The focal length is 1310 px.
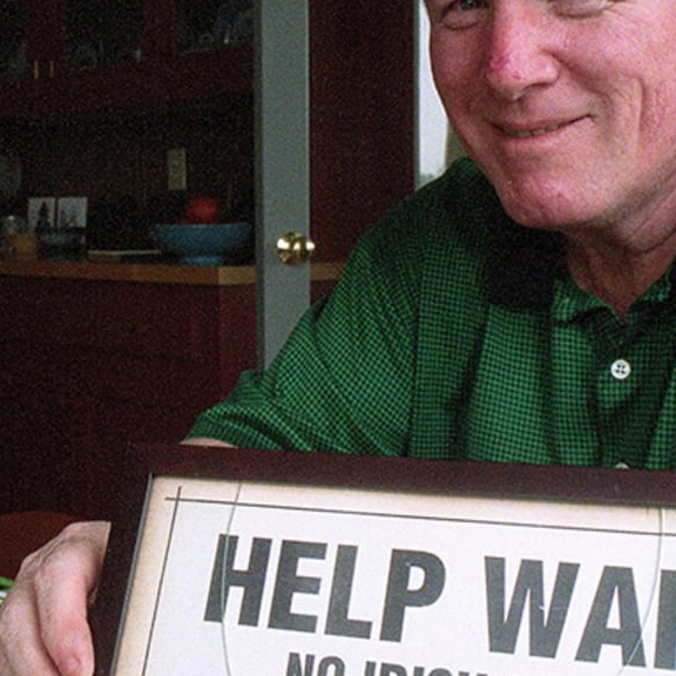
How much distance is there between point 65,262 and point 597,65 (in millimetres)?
2582

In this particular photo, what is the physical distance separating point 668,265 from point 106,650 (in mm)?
584

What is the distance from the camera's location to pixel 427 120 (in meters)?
3.11

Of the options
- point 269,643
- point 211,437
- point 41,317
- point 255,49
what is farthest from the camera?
point 41,317

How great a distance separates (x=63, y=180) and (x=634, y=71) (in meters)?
3.81

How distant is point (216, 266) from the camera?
2924mm

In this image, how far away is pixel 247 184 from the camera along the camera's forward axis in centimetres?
384

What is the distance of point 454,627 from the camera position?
61 centimetres

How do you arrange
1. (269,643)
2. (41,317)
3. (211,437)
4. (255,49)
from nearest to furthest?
1. (269,643)
2. (211,437)
3. (255,49)
4. (41,317)

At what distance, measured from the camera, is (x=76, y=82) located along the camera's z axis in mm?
3796

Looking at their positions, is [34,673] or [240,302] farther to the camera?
[240,302]

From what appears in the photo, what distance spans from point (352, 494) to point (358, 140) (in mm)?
2519

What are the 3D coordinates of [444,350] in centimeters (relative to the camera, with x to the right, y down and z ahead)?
(9, 1, 113)

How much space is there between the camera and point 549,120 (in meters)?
0.97

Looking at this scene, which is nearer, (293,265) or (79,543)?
(79,543)

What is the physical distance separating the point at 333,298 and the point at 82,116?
10.6 feet

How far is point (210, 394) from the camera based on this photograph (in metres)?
2.95

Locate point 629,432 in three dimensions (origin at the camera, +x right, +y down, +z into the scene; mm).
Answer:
(224, 72, 1026)

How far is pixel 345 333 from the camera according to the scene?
1.16 m

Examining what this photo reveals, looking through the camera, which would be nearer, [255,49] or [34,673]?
[34,673]

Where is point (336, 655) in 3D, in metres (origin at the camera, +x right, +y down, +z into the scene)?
(0.00, 0.15, 0.62)

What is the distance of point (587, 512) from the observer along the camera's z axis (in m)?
0.60

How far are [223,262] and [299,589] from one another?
8.21ft
